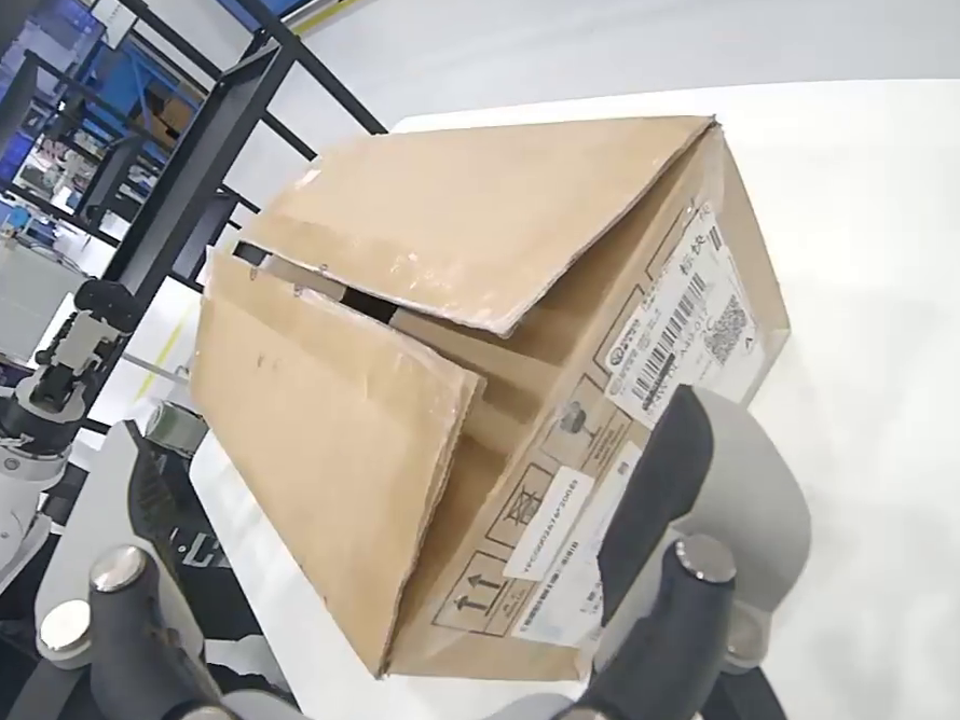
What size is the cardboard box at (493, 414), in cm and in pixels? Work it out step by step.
Actual size ≈ 27.3 cm
Endpoints: (475, 129), (511, 678)
Size in pixels = √((511 - 475)² + (678 - 129)²) = 550 px
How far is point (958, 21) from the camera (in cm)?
86.7
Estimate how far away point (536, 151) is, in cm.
23.7
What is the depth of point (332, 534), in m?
0.22
